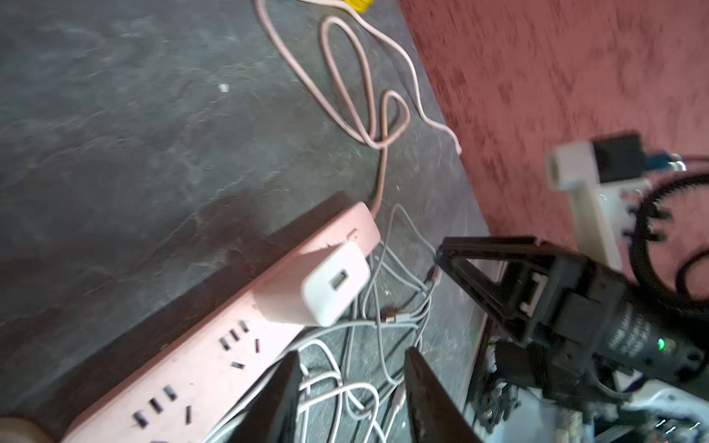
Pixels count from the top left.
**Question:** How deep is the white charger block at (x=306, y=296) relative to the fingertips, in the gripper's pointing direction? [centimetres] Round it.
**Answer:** 3 cm ahead.

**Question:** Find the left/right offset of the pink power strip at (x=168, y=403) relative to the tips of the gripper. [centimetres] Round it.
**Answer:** It's 9 cm left.

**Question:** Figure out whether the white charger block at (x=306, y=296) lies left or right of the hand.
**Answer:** That's left.

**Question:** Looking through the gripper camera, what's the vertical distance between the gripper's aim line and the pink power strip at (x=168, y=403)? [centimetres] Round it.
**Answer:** 4 cm down.

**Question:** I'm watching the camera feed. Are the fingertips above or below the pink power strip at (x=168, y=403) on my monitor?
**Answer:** The fingertips appear above the pink power strip at (x=168, y=403) in the picture.

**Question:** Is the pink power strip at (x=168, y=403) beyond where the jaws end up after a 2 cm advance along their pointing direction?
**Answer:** no

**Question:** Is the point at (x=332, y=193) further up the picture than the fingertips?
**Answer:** Yes.

